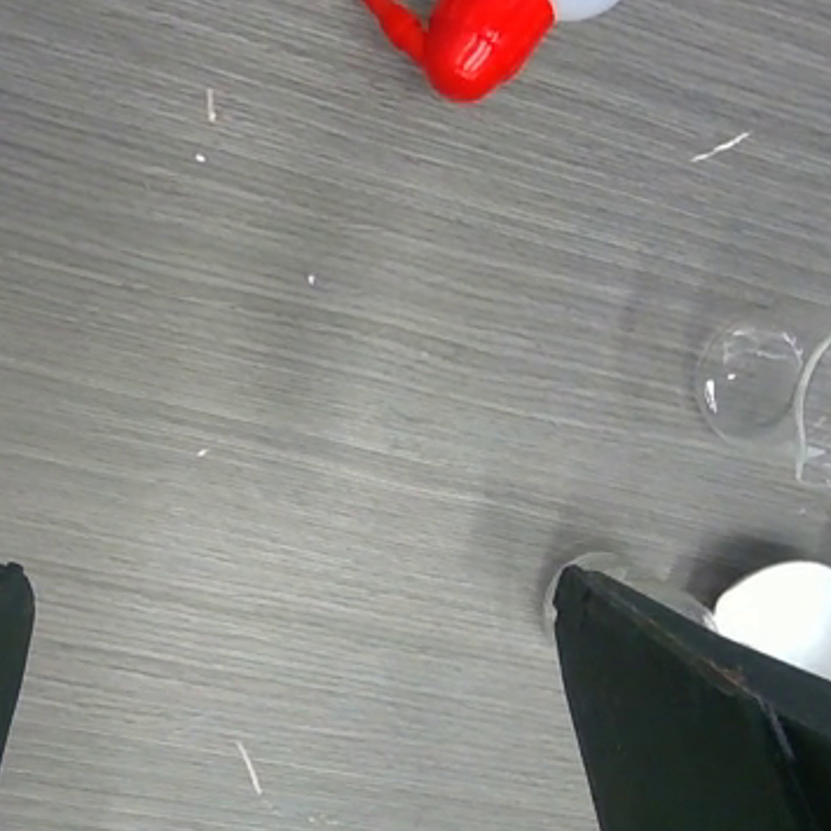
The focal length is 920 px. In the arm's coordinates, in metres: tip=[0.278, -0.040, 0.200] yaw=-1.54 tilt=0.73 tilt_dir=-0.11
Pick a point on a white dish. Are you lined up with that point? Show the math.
White dish: at (801, 614)
Where the gripper would land, going straight down: (230, 440)
Offset right in the picture ≈ 0.221 m
Offset up in the picture ≈ -0.070 m
Picture right, in the arm's axes = (cos(yaw), sin(yaw)) = (cos(-1.54), sin(-1.54)) = (0.031, -1.000)
Picture up, in the arm's axes = (-sin(yaw), cos(yaw)) = (1.000, 0.031)
Move = offset right * picture right + offset up * picture up = 0.221 * (0.031, -1.000) + (-0.070) * (1.000, 0.031) = (-0.063, -0.223) m
New position = tip + move = (0.278, -0.040) + (-0.063, -0.223) = (0.215, -0.263) m
Distance to move = sqrt((-0.063)^2 + (-0.223)^2) = 0.232 m
Lined up (within 0.02 m)? 0.232 >= 0.02, so no
